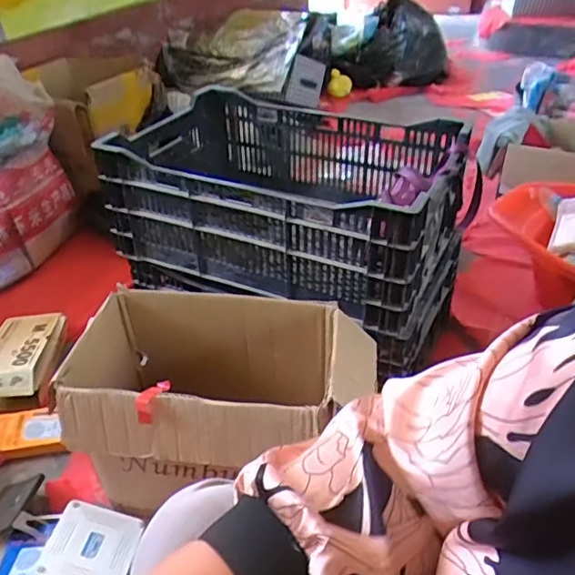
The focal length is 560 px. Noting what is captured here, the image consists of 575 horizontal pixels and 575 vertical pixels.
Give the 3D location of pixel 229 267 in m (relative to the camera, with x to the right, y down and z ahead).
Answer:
(-0.109, -0.037, 1.044)

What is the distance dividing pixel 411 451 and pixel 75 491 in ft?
2.726

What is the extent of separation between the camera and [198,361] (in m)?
0.971

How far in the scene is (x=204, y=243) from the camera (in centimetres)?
105.2

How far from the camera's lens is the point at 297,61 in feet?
8.767

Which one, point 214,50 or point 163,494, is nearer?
point 163,494

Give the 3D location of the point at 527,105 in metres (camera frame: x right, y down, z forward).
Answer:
(0.826, -0.625, 1.915)

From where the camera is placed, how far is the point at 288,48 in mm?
2655

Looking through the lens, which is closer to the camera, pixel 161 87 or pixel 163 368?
pixel 163 368

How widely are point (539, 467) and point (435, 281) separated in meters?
0.891

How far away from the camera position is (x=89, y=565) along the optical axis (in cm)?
82.2

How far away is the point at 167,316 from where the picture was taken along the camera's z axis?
2.999 ft

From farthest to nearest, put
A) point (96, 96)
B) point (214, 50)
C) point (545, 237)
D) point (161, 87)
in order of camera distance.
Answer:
point (214, 50), point (161, 87), point (96, 96), point (545, 237)

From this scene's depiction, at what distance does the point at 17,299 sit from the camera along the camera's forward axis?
5.046 ft

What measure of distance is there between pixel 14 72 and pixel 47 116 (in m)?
0.166

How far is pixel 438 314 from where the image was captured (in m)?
1.224

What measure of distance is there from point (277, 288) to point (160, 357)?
240mm

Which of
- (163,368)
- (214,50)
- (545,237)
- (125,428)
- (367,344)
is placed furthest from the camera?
(214,50)

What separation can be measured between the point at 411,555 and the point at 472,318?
3.512 feet

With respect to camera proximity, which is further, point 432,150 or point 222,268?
point 432,150

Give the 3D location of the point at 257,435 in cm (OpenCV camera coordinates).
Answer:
(-3.8, 19.0, 71.4)

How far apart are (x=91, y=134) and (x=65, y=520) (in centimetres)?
119.6

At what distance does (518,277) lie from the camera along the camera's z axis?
1.461 meters
